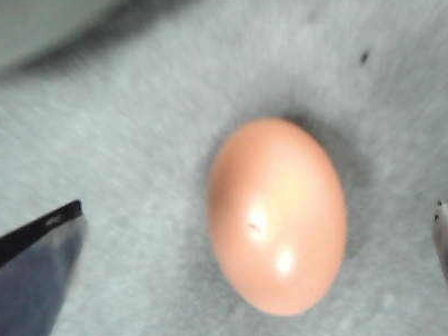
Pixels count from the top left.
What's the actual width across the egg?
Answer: 4.4 centimetres
